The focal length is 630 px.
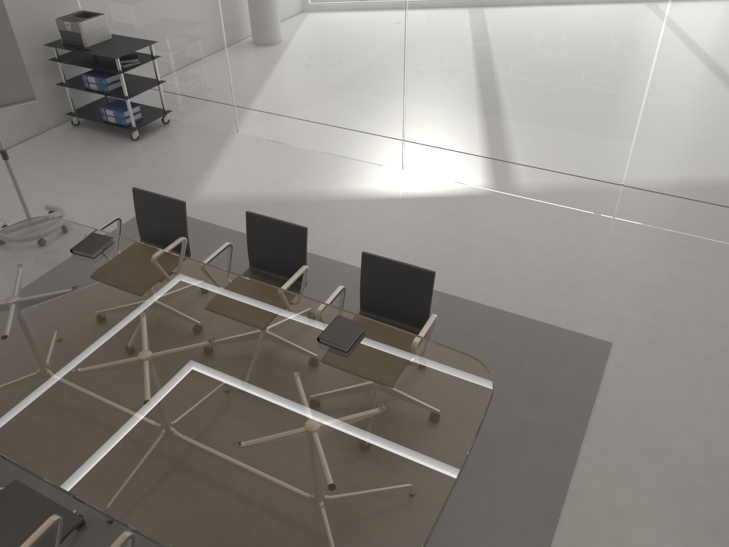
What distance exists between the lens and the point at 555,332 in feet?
13.2

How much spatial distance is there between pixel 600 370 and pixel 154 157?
177 inches

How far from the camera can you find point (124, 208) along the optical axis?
537 centimetres

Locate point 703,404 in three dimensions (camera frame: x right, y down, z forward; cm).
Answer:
(190, 74, 354)

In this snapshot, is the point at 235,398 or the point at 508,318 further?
the point at 508,318

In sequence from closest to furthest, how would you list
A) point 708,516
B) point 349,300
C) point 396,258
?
point 708,516 → point 349,300 → point 396,258

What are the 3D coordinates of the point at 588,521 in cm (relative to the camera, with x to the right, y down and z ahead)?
(106, 117, 298)

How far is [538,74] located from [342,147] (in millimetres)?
1984

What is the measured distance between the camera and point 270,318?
10.1 ft

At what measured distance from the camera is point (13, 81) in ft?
14.6

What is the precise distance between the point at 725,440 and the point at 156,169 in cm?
501

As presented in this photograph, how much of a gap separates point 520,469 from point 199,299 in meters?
1.85

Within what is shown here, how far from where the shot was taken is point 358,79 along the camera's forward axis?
18.1ft

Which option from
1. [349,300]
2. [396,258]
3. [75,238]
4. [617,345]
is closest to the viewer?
[75,238]

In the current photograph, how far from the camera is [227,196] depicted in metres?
5.49

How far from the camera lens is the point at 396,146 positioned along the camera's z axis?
18.7 ft

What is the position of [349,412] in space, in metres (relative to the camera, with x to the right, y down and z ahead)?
(-0.06, 0.57, 2.61)

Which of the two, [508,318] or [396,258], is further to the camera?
[396,258]

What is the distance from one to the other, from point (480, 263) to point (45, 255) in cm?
287

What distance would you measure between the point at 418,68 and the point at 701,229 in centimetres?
255

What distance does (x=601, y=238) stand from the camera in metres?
4.88

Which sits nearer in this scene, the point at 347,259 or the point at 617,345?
the point at 617,345

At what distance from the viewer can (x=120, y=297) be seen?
10.6 feet
